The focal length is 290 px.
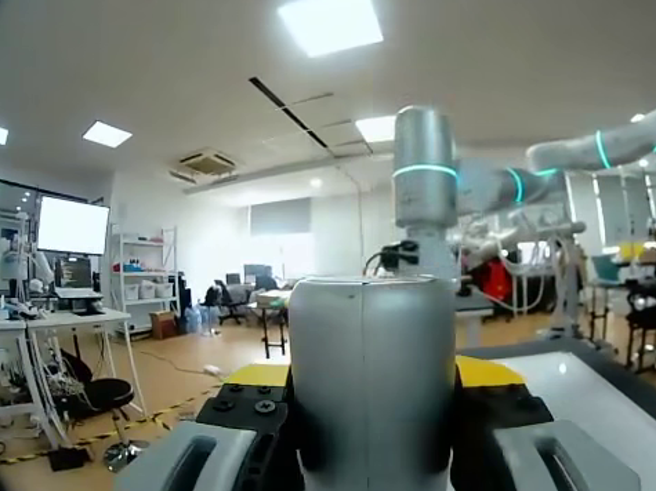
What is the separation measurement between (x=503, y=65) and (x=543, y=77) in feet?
1.607

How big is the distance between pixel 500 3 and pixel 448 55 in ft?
2.330

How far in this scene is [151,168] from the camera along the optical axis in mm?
3921

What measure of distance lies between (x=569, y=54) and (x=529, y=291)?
3.551m

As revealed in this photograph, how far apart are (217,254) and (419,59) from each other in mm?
4974

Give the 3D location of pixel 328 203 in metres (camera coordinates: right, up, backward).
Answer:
(-0.007, 0.749, -5.201)

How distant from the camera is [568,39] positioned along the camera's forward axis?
4.090ft

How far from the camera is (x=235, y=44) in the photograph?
1735 mm

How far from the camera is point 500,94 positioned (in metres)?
2.283

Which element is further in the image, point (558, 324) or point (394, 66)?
point (394, 66)

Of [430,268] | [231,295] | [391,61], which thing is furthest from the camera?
[231,295]

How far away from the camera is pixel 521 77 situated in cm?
193.5

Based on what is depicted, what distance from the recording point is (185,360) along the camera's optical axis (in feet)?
9.473

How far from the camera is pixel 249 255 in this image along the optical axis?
219.31 inches

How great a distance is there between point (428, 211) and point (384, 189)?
4.720 meters

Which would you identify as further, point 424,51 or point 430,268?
point 424,51

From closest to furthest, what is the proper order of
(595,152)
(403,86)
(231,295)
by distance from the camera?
(595,152)
(403,86)
(231,295)

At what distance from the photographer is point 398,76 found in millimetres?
2220

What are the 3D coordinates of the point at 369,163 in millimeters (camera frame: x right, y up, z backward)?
(600, 1230, -4224)

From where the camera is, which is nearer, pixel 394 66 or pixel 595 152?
pixel 595 152

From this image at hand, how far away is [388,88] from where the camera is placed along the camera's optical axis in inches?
95.83

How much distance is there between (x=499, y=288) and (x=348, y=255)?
2542 millimetres

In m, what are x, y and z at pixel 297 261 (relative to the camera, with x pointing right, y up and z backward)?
(-0.552, -0.287, -5.274)
